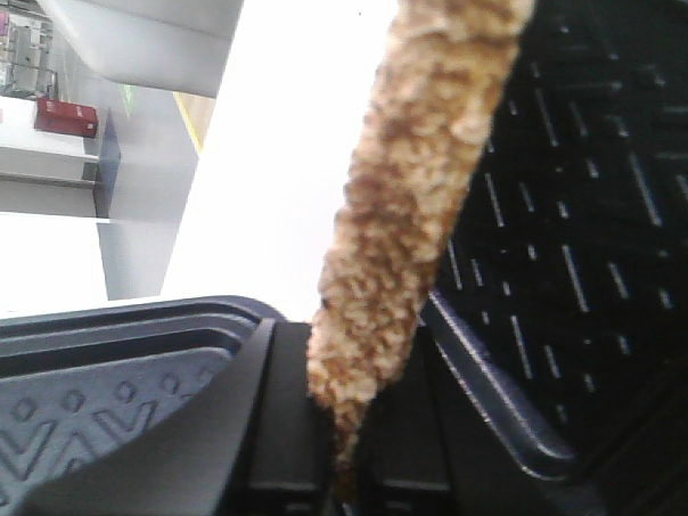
- Give an estimate of the distance between pixel <433, 366> and pixel <270, 136>. Measure in millimetres.
= 350
- What's the distance between pixel <269, 407> and pixel <347, 27>? Measure in millimetres.
= 300
- Tell me the distance from the camera to pixel <269, 407>. Measure in millimetres.
= 87
- Estimate how far from the lens pixel <347, 27> is. Measure in millimetres.
= 338
- Depth of pixel <270, 136> from the viewer? Measure in millimetres.
= 422
- Pixel <433, 366> is how far from the camera? Measure in millimetres.
= 98
- What depth does the camera see pixel <538, 285> at? Measure in millimetres.
= 146
- As seen in the photo, which lies farther from the camera: pixel <171, 285> or pixel <556, 117>?
= pixel <171, 285>
